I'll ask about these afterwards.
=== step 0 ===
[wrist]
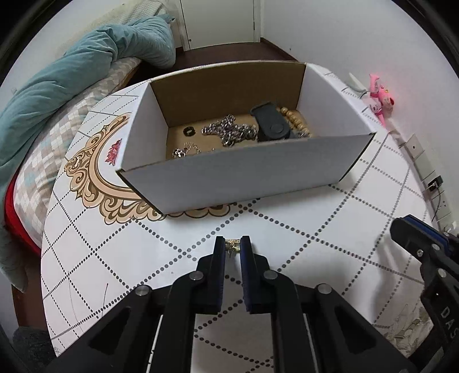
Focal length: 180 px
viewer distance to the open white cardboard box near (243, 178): 12.0 centimetres
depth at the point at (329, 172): 13.4 centimetres
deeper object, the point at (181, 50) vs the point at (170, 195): the point at (181, 50)
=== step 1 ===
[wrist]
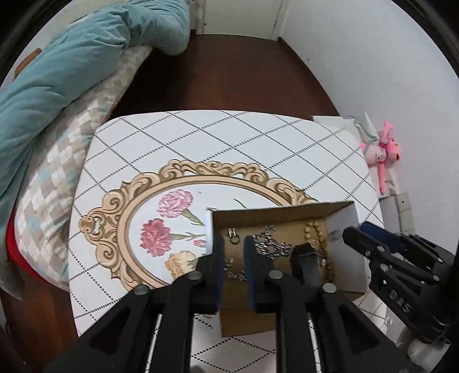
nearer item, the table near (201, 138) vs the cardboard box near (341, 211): the cardboard box
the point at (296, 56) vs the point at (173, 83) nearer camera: the point at (173, 83)
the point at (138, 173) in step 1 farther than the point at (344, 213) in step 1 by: 3.6 centimetres
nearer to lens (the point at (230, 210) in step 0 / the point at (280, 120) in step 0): the point at (280, 120) in step 0
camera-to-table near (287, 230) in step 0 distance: 14.0 centimetres
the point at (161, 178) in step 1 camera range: 23.7 centimetres
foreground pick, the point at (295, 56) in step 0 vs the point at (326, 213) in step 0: the point at (326, 213) in step 0
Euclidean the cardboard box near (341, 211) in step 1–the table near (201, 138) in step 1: 23.7 centimetres
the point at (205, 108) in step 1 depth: 89.1 centimetres
